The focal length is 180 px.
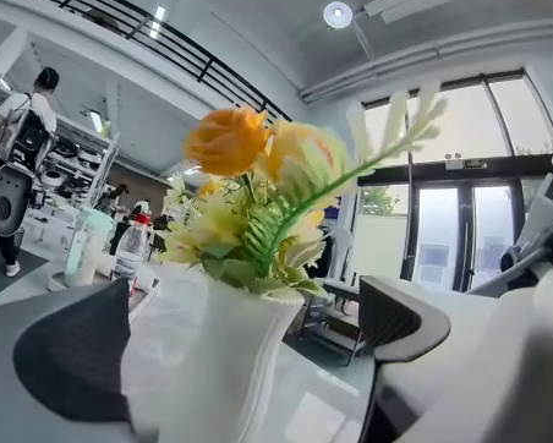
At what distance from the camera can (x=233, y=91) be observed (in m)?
2.89

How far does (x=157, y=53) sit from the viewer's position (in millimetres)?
1803

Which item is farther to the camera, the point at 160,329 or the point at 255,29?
the point at 255,29

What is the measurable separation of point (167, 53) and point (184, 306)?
359.8 cm

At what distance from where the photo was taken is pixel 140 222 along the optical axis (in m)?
0.36

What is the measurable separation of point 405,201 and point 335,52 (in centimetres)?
398.5

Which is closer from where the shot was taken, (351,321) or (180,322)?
(180,322)

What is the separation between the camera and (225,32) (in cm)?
258.8

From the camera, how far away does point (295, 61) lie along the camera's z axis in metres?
3.83

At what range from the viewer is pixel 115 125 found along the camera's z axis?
2877 millimetres

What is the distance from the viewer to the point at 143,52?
146.1 centimetres

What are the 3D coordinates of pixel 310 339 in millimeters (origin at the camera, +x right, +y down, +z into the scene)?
(472, 1570, 2321)

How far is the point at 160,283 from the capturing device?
0.66 m

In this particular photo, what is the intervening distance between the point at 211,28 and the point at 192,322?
15.296 ft

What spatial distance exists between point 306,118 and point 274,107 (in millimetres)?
1263

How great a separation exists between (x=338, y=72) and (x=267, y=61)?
1906mm

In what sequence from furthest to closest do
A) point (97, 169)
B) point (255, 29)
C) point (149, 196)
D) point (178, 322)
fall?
point (149, 196) > point (255, 29) > point (97, 169) > point (178, 322)

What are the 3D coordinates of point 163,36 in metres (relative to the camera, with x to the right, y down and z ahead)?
(-1.763, -2.995, 1.742)

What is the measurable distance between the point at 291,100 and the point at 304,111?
492mm

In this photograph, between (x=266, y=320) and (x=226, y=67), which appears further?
(x=226, y=67)

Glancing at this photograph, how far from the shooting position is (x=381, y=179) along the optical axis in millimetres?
3257

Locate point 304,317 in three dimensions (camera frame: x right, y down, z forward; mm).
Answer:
(376, 1256, 2353)

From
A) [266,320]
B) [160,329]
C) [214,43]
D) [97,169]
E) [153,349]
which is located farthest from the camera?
[214,43]
